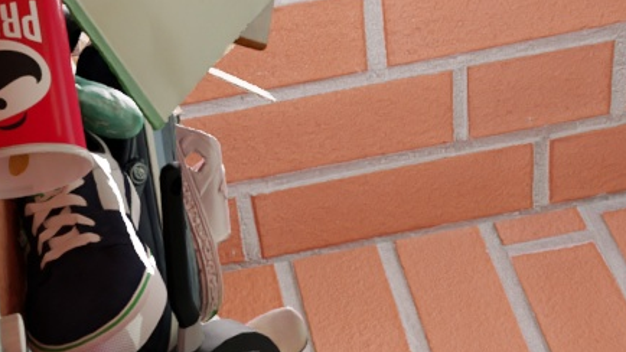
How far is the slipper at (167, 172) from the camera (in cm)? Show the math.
Opposite edges: (80, 38), (205, 324)
Actual size across the view ≈ 24.3 cm
Size in the image = √((205 - 80)² + (324 - 38)²) = 312 px
Focal length ≈ 1320 px
Depth = focal length × actual size / size in the image = 1320 × 24.3 / 312 = 102.8 cm
